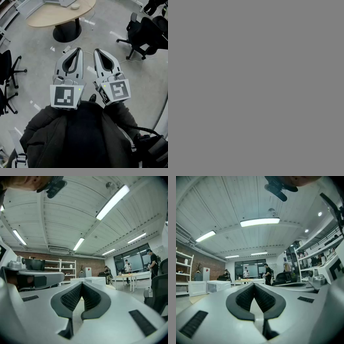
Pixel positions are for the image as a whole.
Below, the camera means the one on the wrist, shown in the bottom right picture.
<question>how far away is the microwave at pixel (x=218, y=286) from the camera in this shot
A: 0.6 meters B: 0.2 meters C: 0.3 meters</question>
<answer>A: 0.6 meters</answer>
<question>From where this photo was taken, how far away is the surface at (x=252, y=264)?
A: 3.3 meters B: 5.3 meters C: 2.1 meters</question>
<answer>B: 5.3 meters</answer>
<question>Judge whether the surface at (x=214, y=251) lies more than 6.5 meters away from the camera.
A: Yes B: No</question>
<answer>B: No</answer>
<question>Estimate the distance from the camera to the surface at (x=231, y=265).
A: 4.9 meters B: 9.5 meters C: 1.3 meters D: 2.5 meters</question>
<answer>A: 4.9 meters</answer>
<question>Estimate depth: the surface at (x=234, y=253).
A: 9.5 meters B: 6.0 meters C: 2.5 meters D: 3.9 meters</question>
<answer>D: 3.9 meters</answer>
